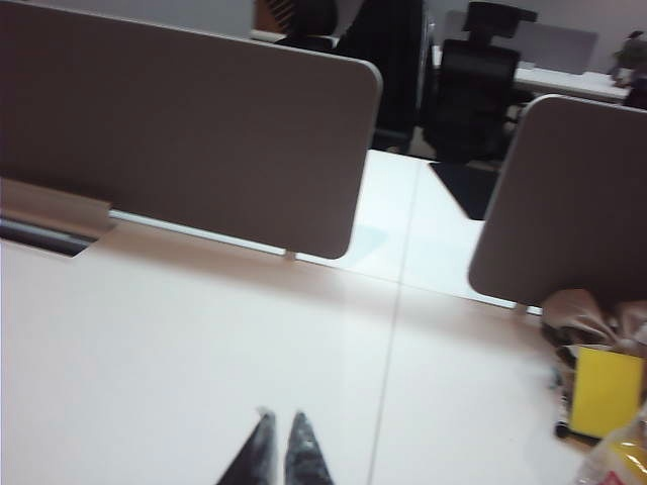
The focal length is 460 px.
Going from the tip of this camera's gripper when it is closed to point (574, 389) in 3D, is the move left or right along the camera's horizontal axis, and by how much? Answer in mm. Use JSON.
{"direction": "right", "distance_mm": 310}

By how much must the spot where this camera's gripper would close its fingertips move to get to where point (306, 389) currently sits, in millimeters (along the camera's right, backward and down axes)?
(-19, -470, 145)

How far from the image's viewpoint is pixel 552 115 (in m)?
0.600

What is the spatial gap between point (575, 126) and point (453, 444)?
0.425 meters

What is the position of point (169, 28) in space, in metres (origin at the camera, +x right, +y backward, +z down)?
(-0.230, -0.665, -0.306)

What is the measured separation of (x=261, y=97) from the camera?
2.237 feet

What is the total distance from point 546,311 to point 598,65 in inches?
171.25

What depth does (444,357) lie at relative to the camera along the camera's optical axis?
650mm

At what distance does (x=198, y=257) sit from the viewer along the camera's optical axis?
788 mm

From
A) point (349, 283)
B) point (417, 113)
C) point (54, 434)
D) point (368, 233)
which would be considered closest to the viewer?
point (54, 434)

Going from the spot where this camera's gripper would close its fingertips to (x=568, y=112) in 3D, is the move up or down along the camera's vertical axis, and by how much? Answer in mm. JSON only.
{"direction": "up", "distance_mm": 202}

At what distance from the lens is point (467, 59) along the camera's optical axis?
2.647m

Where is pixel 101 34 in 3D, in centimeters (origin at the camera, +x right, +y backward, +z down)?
(-34.1, -69.2, -30.9)

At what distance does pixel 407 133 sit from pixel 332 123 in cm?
219.4

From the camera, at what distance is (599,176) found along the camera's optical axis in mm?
620

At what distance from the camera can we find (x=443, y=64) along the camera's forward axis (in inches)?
105.98

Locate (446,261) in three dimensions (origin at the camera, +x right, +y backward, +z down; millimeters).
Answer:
(226, -888, 39)

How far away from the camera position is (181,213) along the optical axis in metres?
0.814

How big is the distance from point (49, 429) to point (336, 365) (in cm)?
32.7

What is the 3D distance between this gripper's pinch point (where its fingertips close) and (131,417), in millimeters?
477

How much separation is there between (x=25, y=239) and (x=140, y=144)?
0.245 metres

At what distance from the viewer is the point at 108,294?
671mm

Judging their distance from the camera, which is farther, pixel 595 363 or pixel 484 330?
pixel 484 330

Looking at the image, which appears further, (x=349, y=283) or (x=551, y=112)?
(x=349, y=283)

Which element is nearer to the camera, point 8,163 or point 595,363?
point 595,363

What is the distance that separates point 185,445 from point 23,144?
641 millimetres

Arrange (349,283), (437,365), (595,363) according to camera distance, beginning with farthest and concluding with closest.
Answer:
(349,283), (437,365), (595,363)
